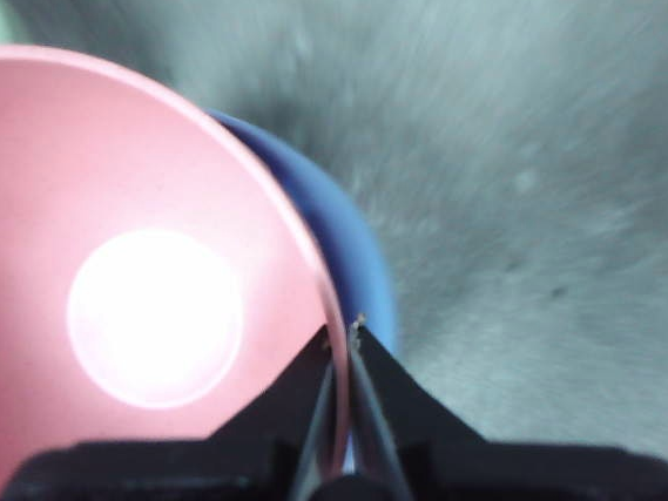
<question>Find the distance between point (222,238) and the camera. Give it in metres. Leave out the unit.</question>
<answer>0.17</answer>
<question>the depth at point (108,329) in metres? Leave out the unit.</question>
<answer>0.18</answer>
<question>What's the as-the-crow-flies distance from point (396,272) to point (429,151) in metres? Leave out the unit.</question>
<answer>0.06</answer>
